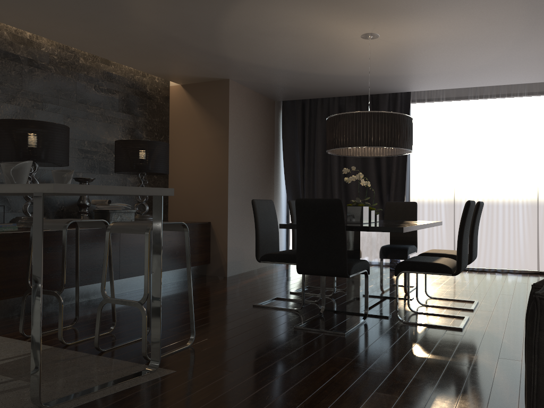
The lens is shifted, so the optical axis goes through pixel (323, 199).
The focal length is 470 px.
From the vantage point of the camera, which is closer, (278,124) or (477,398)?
(477,398)

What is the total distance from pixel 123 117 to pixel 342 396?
459 cm

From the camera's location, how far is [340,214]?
330 centimetres

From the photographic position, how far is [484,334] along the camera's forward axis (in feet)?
11.0

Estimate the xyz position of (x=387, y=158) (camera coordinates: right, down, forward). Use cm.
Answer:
(95, -60, 688)

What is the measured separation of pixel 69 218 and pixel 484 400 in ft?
14.6

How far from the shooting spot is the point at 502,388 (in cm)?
236

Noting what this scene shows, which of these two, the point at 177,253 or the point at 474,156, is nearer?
the point at 177,253

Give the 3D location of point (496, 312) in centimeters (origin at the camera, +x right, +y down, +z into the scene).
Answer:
(151, 98, 407)

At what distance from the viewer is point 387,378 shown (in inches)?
97.7

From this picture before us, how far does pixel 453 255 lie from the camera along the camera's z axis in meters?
4.17

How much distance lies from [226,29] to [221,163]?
2.06m

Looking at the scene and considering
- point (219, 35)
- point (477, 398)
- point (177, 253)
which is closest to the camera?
point (477, 398)

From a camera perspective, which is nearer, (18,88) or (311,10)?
(311,10)

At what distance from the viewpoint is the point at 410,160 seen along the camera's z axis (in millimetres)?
6939

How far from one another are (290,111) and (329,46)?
9.20ft

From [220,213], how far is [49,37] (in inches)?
103

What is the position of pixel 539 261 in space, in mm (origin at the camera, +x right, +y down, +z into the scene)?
(2932, 838, 6344)

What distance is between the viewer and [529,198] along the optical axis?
21.0 ft

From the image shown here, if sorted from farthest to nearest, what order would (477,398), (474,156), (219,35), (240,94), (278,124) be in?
(278,124) > (474,156) > (240,94) > (219,35) > (477,398)

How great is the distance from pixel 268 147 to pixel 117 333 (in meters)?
4.11

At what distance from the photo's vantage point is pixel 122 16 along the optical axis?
13.0 ft

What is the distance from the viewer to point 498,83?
6.01 m
